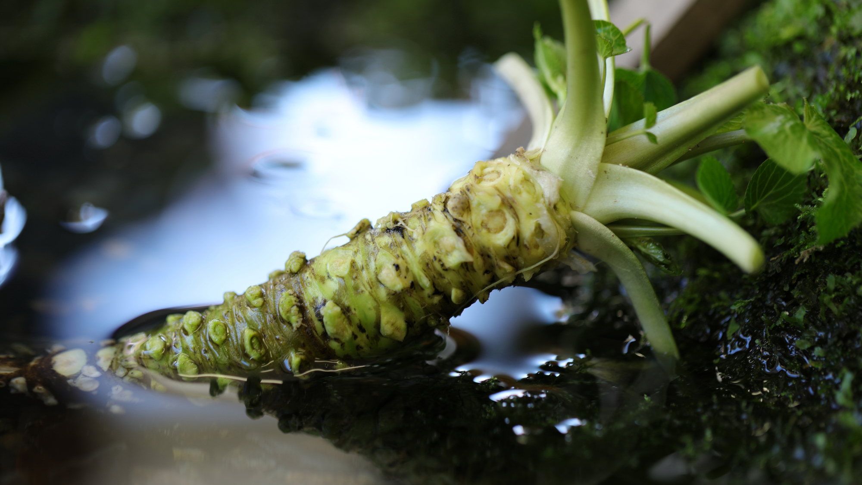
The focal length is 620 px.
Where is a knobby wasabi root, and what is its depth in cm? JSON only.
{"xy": [376, 281], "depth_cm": 18.5}
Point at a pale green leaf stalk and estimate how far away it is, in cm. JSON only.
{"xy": [668, 211], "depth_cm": 17.2}
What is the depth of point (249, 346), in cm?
19.3
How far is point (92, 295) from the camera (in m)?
0.248
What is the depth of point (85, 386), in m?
0.198
